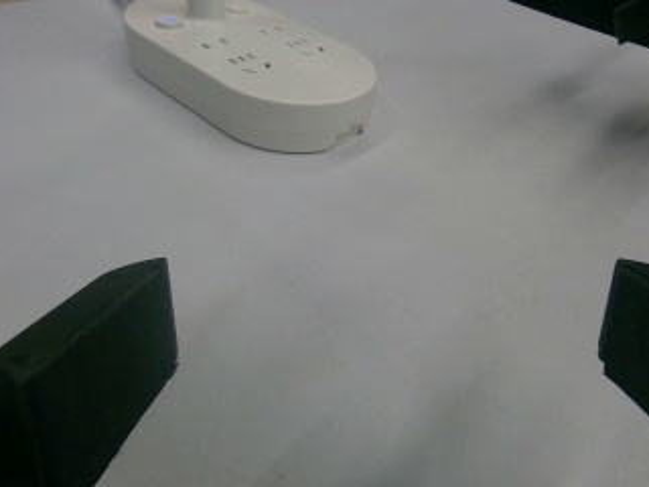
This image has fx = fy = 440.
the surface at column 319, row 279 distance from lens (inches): 7.3
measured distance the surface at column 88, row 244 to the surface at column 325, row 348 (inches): 4.2
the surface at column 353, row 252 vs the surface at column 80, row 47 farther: surface at column 80, row 47
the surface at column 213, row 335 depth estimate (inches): 6.4
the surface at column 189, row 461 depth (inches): 5.2
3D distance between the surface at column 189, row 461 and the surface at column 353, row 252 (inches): 4.1
